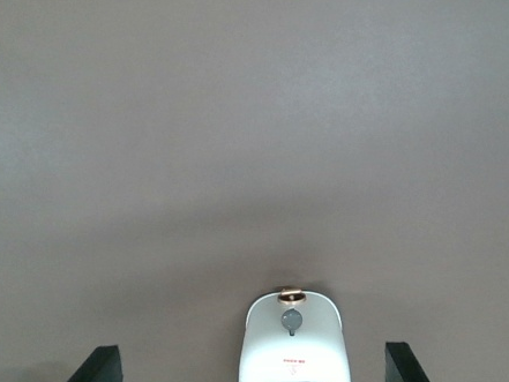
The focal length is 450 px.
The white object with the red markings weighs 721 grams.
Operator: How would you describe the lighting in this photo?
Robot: Dim and soft
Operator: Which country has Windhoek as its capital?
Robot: Namibia
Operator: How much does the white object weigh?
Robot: It weighs 721 grams.
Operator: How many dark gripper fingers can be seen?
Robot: There are two dark gripper fingers.
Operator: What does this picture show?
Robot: A plain grey-brown surface with a white, rounded object at the bottom that has a gold-coloured ring, a grey disc and small red markings, between two dark gripper fingers.
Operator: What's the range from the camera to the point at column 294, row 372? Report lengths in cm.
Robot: 50
